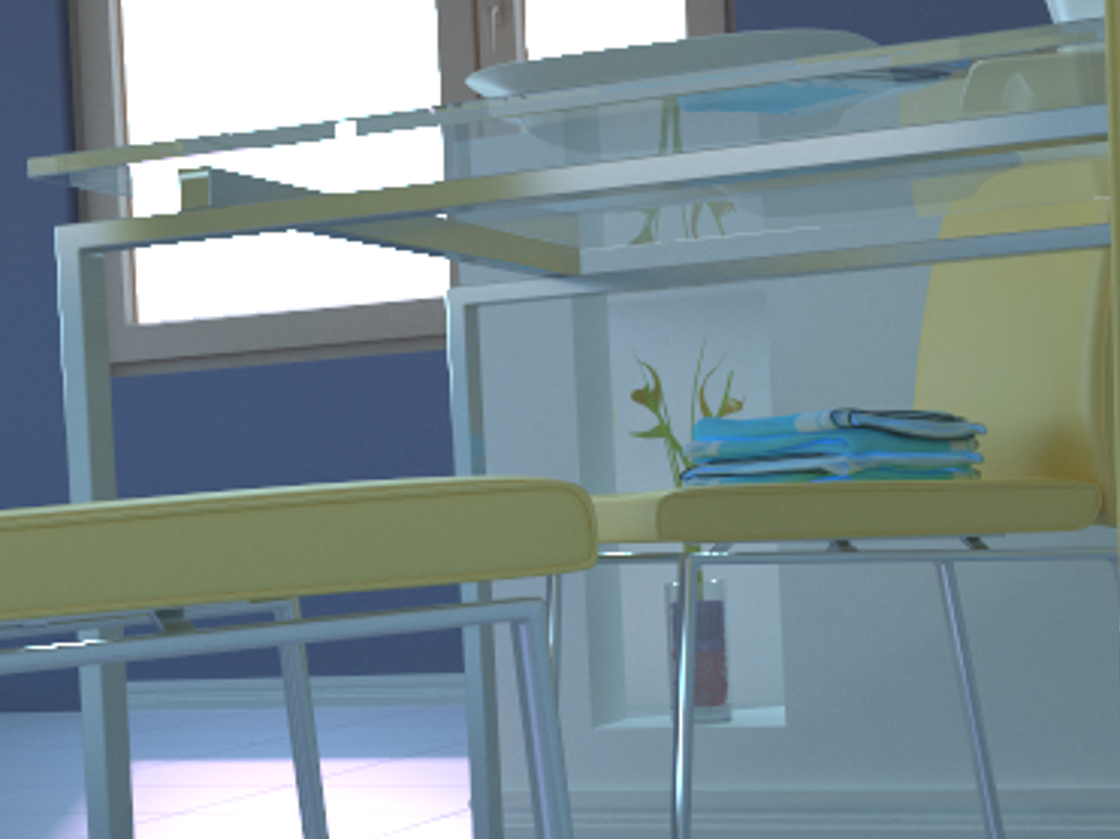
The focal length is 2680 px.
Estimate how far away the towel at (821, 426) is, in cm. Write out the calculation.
Edges: (692, 430), (985, 426)
Physical size ≈ 25.5 cm
Size in the image = √((985 - 692)² + (430 - 426)²) = 293 px
Distance from the camera = focal length · physical size / size in the image = 2680 · 25.5 / 293 = 233.2 cm
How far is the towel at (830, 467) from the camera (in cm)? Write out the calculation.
Edges: (682, 473), (981, 465)
Physical size ≈ 26.1 cm
Size in the image = √((981 - 682)² + (473 - 465)²) = 299 px
Distance from the camera = focal length · physical size / size in the image = 2680 · 26.1 / 299 = 233.9 cm
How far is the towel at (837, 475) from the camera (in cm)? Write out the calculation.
Edges: (685, 475), (979, 470)
Physical size ≈ 25.7 cm
Size in the image = √((979 - 685)² + (475 - 470)²) = 294 px
Distance from the camera = focal length · physical size / size in the image = 2680 · 25.7 / 294 = 234.3 cm
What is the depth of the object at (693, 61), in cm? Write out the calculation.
Edges: (467, 85), (854, 33)
Physical size ≈ 22.3 cm
Size in the image = √((854 - 467)² + (85 - 33)²) = 390 px
Distance from the camera = focal length · physical size / size in the image = 2680 · 22.3 / 390 = 153.2 cm
